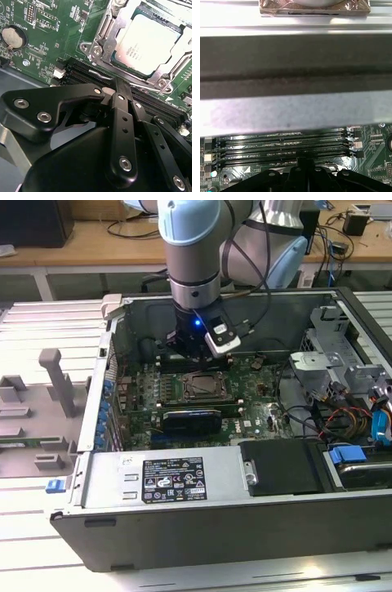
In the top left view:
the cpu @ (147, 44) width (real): 1.8 inches
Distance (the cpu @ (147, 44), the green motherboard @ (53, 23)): 3.4 inches
